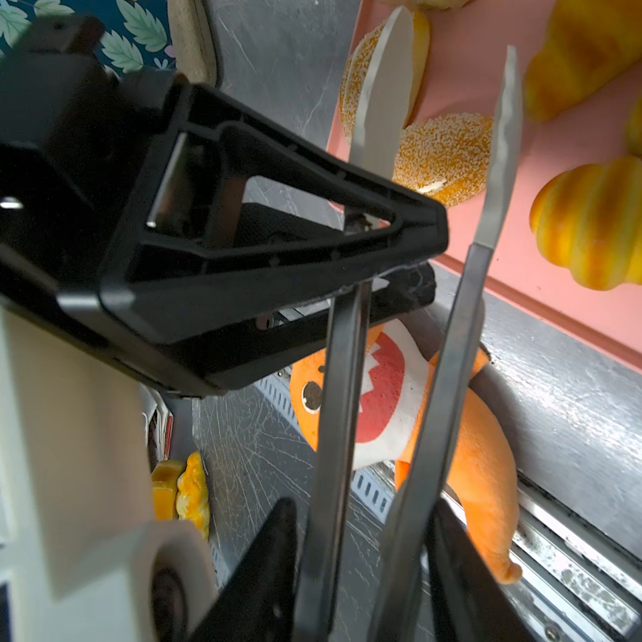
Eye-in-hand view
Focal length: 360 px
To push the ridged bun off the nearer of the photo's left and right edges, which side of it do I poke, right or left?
left
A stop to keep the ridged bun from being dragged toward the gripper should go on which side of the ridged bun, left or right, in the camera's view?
left
